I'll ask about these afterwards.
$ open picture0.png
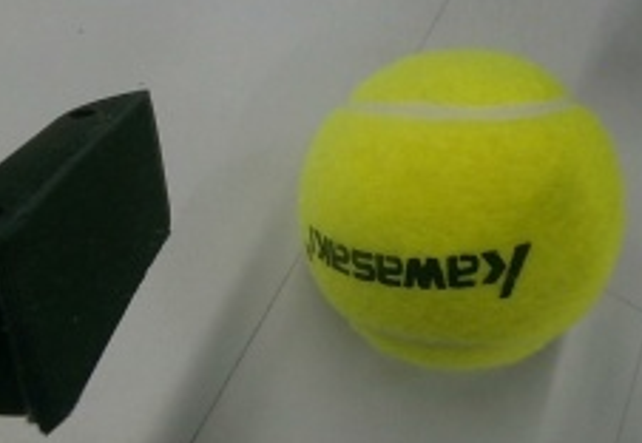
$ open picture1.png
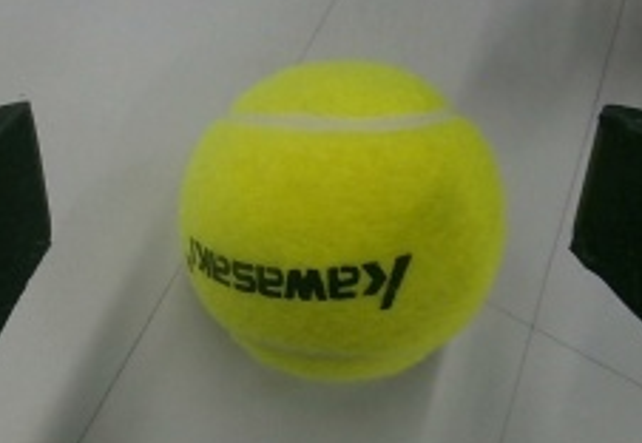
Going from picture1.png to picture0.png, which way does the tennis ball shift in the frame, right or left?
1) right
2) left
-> 1) right
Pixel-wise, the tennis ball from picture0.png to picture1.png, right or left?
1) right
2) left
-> 2) left
